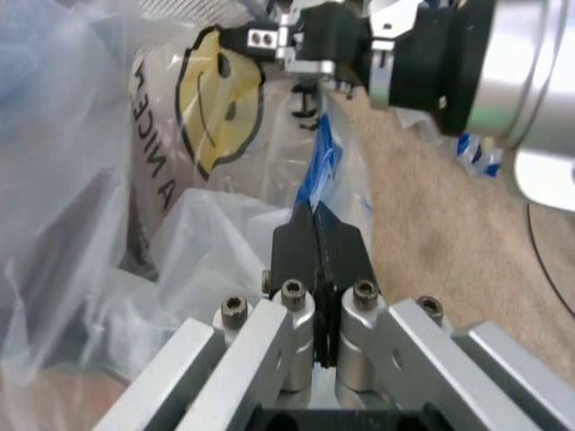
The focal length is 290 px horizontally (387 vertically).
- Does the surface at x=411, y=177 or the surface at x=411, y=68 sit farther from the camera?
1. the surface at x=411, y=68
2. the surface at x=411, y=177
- 2
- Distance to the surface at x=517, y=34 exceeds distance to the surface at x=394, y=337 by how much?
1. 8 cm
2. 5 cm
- 1
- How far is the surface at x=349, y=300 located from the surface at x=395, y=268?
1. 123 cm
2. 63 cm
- 2
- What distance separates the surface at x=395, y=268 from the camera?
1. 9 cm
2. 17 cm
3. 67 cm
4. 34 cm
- 3
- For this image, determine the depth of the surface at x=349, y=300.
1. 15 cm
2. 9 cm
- 2
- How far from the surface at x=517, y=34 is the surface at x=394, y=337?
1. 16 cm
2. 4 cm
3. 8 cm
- 1
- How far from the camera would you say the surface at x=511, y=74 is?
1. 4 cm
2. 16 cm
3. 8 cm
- 2
